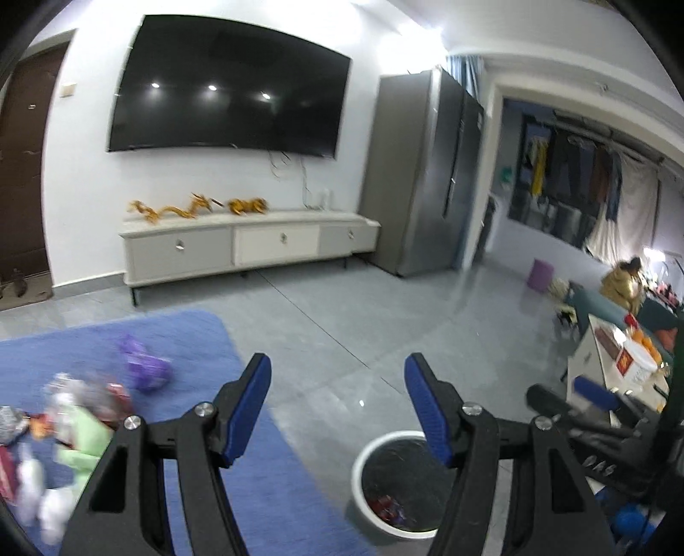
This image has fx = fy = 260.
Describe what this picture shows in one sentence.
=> A living room with a large wall-mounted TV above a low cabinet, a tall fridge, a blue cloth with assorted items on the floor, a bin, and black gripper jaws in the foreground, with a person and hanging clothes in the area beyond.
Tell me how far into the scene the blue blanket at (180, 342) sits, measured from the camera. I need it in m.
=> 0.32 m
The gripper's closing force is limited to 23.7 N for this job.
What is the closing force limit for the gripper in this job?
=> The closing force limit is 23.7 N.
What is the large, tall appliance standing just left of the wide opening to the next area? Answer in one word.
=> Fridge
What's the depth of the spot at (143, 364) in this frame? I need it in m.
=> 0.22 m
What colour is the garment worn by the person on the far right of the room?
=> The garment is a golden yellow-brown.
